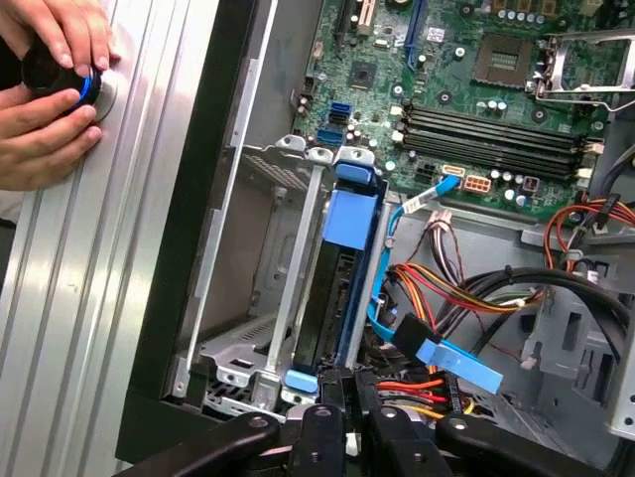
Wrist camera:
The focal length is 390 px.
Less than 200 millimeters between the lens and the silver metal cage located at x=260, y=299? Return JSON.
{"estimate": false}
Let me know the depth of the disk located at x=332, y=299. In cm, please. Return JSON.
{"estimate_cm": 19.8}
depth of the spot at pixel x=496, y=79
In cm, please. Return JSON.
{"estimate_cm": 31.8}
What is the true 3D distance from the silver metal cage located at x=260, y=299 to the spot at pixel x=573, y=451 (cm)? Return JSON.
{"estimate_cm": 25.7}
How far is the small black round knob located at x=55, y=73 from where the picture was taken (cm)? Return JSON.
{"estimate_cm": 35.3}
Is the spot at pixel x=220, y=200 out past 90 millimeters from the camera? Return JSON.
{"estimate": true}
